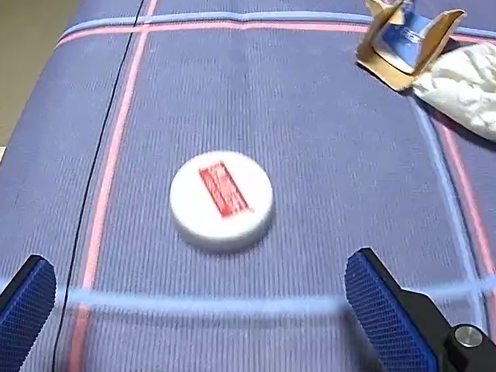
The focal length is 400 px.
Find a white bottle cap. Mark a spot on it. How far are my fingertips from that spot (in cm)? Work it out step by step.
Where the fingertips would meet: pixel (199, 249), depth ≈ 13.1 cm
White bottle cap: pixel (220, 192), depth ≈ 14.9 cm
Forward = object depth - fingertip depth = 14.9 - 13.1 = 1.8 cm
Right of the fingertips ≈ 0.8 cm
Down from the fingertips ≈ -1.7 cm
Straight-line distance = √(forward² + right² + down²) = √(1.8² + 0.8² + (-1.7)²) = 2.6 cm
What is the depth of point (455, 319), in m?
0.119
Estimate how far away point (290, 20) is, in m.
0.237
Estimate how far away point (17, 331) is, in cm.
8.5
